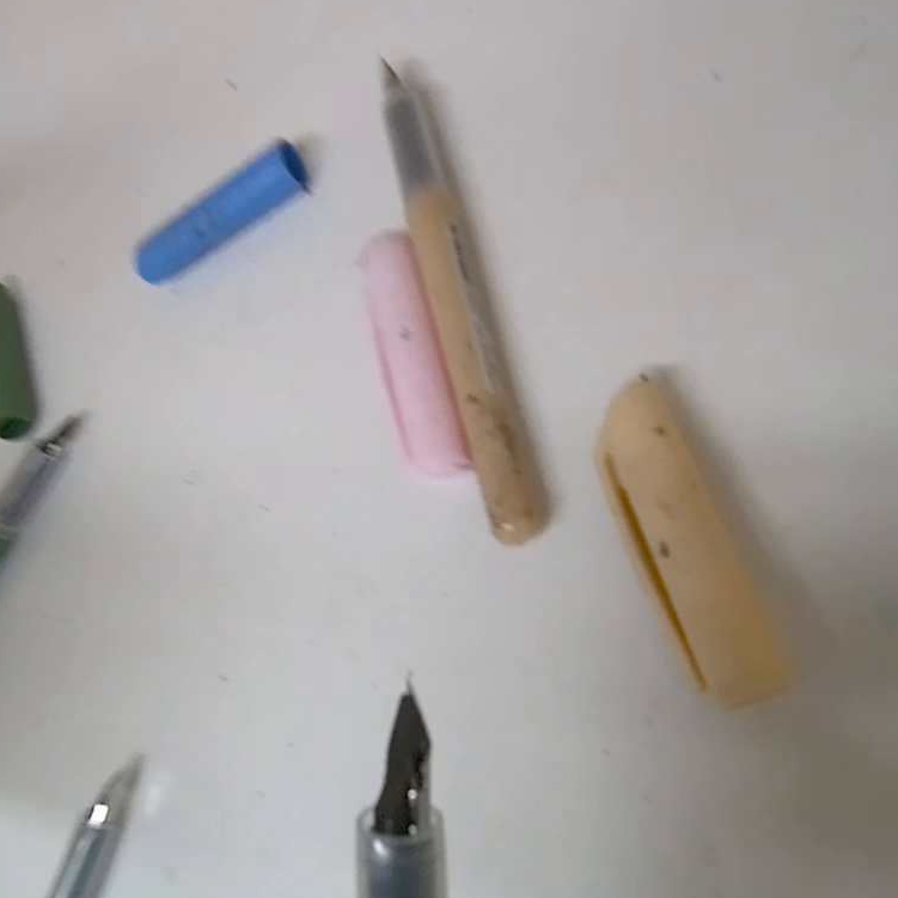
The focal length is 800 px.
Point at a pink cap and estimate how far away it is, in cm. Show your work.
Position in the image: (429, 433)
Endpoints: (375, 235), (442, 477)
Size in the image = √((442 - 375)² + (477 - 235)²) = 251 px
True size ≈ 6.0 cm
Depth = focal length × true size / size in the image = 800 × 6.0 / 251 = 19.1 cm
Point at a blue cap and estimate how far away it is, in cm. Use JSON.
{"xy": [270, 178], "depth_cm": 21.4}
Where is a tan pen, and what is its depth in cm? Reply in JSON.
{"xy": [429, 203], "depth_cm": 18.8}
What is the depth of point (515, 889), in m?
0.157
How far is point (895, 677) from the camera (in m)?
0.131
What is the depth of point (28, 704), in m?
0.246
